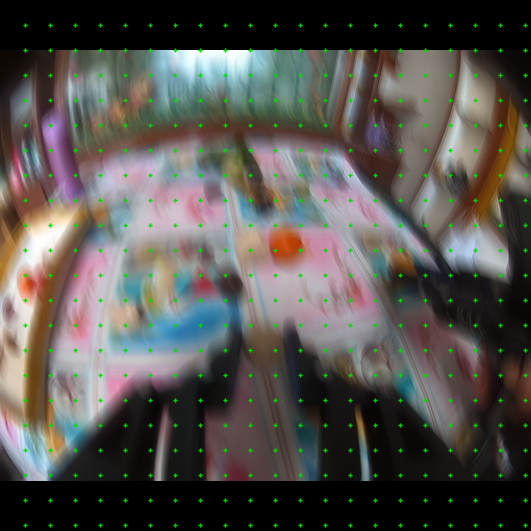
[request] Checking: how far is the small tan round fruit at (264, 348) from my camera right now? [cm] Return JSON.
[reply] {"result_cm": 10.7}
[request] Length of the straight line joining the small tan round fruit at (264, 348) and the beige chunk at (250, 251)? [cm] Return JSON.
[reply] {"result_cm": 10.1}
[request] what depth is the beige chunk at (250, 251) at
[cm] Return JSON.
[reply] {"result_cm": 18.5}
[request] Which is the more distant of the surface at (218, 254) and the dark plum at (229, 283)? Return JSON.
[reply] {"result": "surface at (218, 254)"}
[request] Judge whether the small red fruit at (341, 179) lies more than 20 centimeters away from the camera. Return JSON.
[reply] {"result": true}
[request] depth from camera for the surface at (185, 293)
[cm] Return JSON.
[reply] {"result_cm": 17.9}
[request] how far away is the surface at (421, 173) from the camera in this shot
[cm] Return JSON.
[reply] {"result_cm": 103.6}
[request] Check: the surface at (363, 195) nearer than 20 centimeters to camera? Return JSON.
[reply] {"result": false}
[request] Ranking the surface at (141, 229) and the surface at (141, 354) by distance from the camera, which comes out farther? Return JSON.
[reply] {"result": "surface at (141, 229)"}
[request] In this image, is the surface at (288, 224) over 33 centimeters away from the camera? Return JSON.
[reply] {"result": false}
